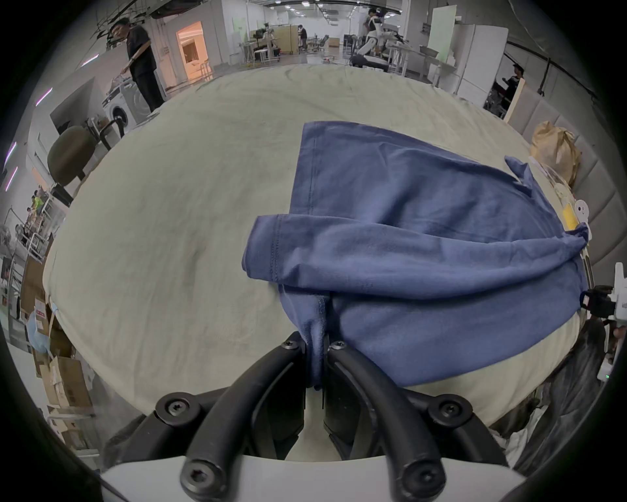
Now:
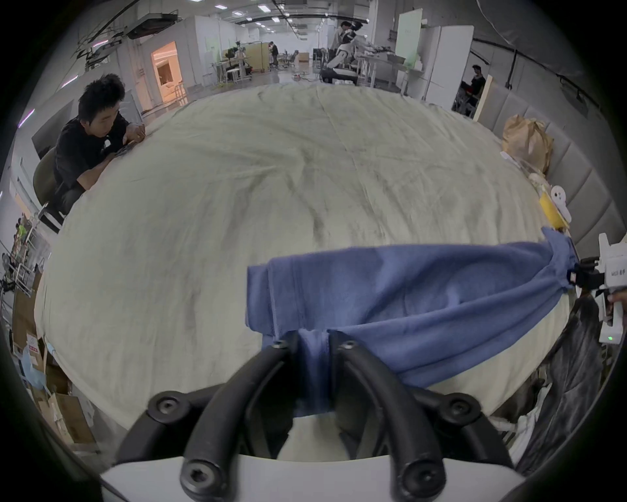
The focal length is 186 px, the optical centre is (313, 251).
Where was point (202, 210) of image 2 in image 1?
[219, 173]
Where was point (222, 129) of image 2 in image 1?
[246, 101]
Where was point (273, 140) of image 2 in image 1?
[297, 113]
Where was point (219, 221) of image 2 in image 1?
[234, 183]
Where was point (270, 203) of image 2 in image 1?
[287, 169]
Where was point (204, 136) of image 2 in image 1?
[228, 107]
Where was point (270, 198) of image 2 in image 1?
[289, 165]
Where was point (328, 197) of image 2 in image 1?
[348, 168]
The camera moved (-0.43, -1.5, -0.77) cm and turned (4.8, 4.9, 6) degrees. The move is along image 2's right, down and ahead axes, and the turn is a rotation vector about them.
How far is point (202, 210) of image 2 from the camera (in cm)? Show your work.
In image 1: (219, 173)
Lens distortion: too large to triangulate
Depth ≈ 19.0 cm
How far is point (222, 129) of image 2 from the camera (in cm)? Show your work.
In image 1: (246, 101)
Lens distortion: too large to triangulate
Depth ≈ 31.4 cm
